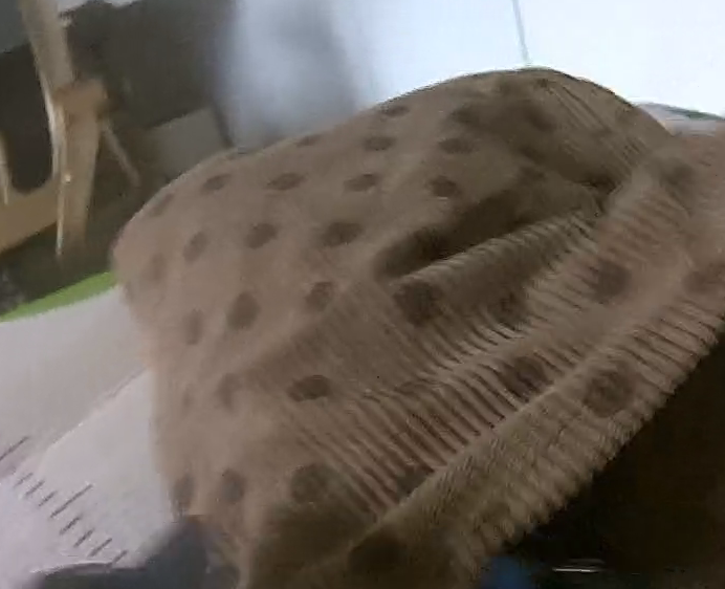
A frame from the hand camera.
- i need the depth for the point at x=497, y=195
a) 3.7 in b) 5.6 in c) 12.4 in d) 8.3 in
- d
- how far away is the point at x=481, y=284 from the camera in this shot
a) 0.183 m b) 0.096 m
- a
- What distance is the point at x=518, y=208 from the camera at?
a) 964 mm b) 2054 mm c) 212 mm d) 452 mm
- c
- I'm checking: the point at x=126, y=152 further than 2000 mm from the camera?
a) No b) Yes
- a
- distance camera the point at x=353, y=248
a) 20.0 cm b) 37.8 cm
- a
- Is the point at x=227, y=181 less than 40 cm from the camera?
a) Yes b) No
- a
